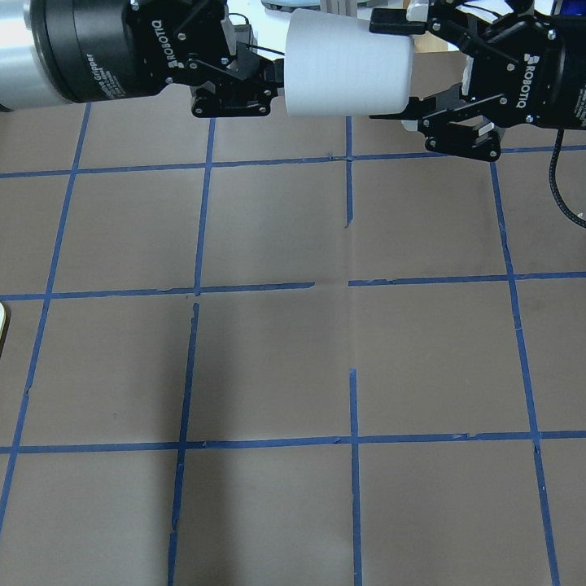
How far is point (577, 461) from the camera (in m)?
0.76
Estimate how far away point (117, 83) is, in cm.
36.2
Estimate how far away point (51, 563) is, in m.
0.74
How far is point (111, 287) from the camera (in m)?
0.90
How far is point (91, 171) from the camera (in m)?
1.00
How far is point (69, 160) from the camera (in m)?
1.01
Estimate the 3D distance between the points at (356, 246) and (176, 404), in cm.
36.5
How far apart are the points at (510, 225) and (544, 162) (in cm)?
13.7
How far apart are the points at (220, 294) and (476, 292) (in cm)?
39.7
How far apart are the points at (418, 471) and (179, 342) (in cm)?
39.9
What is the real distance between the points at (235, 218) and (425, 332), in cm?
36.4
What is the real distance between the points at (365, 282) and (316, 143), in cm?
28.0
